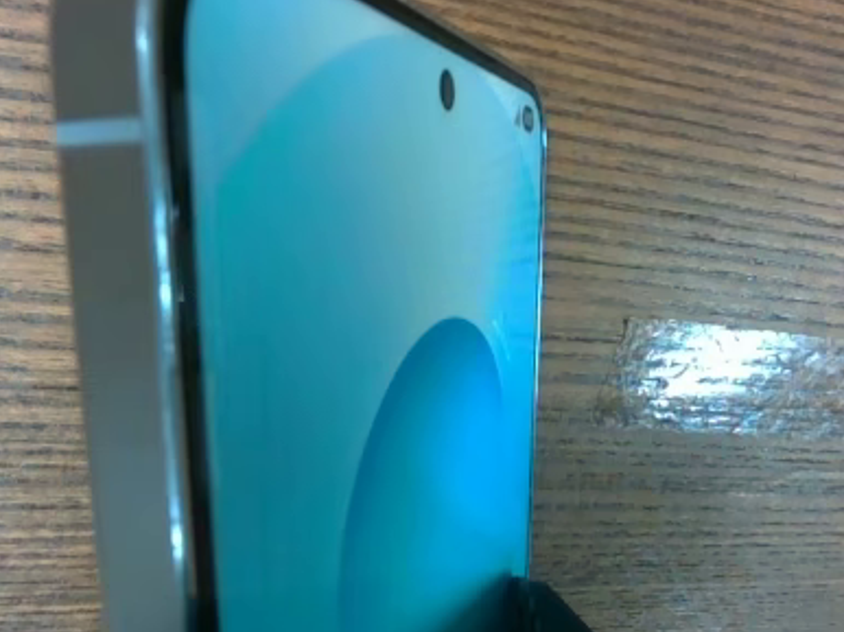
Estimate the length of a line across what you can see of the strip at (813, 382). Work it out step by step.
True span ≈ 1.7 cm
Edge pixels: (810, 438), (817, 337)
Apparent span = √((817 − 810)² + (438 − 337)²) = 101 px
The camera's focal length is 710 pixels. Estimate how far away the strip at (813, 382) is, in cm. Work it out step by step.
Depth = focal length × true span / apparent span = 710 × 1.7 / 101 = 12.0 cm
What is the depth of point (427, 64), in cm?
7.7
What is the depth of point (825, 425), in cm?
12.2
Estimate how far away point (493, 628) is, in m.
0.098
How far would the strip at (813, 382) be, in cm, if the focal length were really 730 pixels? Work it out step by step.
Depth = focal length × true span / apparent span = 730 × 1.7 / 101 = 12.3 cm
